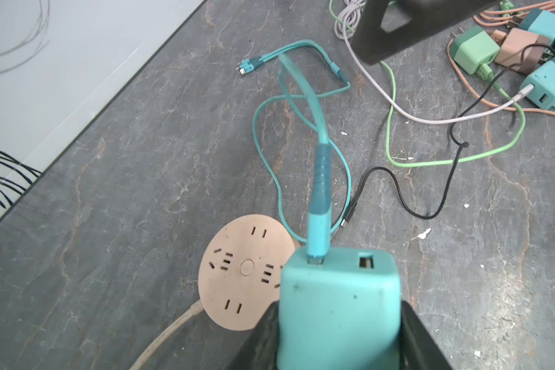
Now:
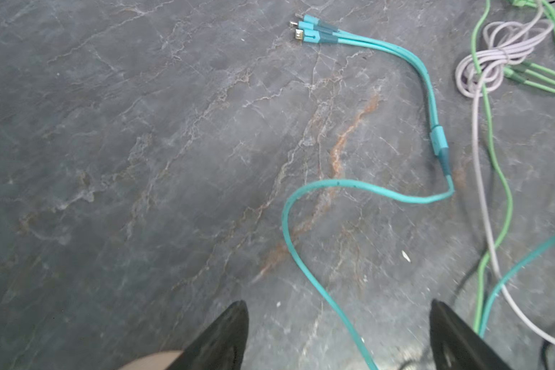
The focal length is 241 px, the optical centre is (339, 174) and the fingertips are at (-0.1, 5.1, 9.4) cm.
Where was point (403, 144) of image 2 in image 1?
[320, 84]
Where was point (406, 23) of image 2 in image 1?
[296, 28]
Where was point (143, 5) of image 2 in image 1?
[171, 107]
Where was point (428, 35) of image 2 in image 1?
[312, 25]
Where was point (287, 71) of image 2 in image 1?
[245, 91]
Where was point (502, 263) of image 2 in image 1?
[404, 105]
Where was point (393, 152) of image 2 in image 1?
[316, 91]
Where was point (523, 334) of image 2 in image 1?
[433, 132]
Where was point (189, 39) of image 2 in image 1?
[196, 107]
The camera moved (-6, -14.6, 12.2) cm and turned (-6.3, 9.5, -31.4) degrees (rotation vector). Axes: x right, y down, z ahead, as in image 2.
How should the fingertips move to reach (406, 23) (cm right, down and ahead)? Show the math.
Match in image 1: (296, 28)
Lens distortion: small, but non-square pixels can throw off triangulation
Depth ≈ 25.1 cm
Right of the camera ≈ 7.0 cm
Down from the camera ≈ -14.7 cm
From the fingertips = (right, down, depth) − fingertips = (7.0, -14.7, 25.1) − (-0.1, 5.1, 9.4) = (7.1, -19.8, 15.7) cm
Is that point where the fingertips would close? no
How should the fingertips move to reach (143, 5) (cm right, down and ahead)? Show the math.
Match in image 1: (171, 107)
Lens distortion: small, but non-square pixels can throw off triangulation
Depth ≈ 19.1 cm
Right of the camera ≈ -15.5 cm
Down from the camera ≈ -12.5 cm
From the fingertips = (right, down, depth) − fingertips = (-15.5, -12.5, 19.1) − (-0.1, 5.1, 9.4) = (-15.4, -17.6, 9.7) cm
Is that point where the fingertips would close? no
